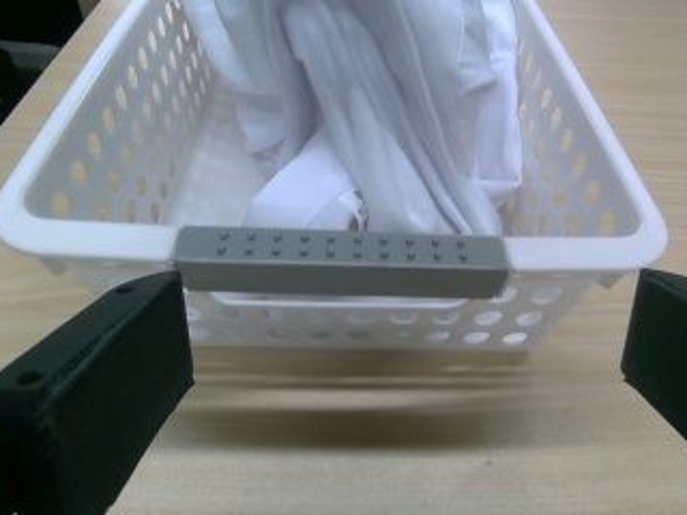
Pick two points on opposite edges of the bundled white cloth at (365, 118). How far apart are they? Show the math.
True span ≈ 12.6 cm
Edge pixels: (239, 118), (516, 118)
Span in pixels = 516 − 239 = 277 px
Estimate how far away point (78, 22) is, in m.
1.197
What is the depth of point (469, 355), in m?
0.180
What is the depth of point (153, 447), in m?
0.151
